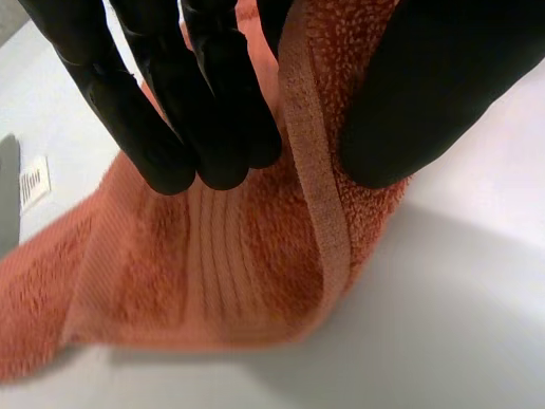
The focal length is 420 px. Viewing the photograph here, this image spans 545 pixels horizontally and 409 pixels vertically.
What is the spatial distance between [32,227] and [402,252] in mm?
211

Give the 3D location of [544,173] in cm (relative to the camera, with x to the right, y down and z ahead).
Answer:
(8.6, -1.0, 13.0)

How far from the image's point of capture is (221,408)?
0.13 metres

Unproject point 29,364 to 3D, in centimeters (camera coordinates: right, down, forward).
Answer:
(-10.2, 6.7, 17.2)

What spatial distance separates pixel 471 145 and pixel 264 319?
9.4 cm

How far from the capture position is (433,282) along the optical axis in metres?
0.13

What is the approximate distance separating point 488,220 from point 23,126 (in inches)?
13.63

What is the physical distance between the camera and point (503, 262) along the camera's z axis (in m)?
0.12

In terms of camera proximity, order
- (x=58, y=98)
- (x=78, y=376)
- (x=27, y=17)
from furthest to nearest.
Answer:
(x=27, y=17)
(x=58, y=98)
(x=78, y=376)

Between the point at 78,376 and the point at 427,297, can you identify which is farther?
the point at 78,376

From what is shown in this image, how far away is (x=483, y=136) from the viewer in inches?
5.68

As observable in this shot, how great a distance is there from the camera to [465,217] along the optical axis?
0.435 ft

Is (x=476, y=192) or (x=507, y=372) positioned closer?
(x=507, y=372)

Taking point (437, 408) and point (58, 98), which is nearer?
point (437, 408)

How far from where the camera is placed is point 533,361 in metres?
0.11

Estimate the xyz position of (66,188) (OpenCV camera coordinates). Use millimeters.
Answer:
(-125, -10, 248)

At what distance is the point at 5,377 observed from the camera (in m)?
0.17

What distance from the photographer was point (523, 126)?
0.14 metres

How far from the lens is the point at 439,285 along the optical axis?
12.6 centimetres

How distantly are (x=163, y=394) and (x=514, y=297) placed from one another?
11.7 centimetres

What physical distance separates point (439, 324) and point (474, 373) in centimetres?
1.5

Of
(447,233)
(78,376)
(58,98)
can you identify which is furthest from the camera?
(58,98)
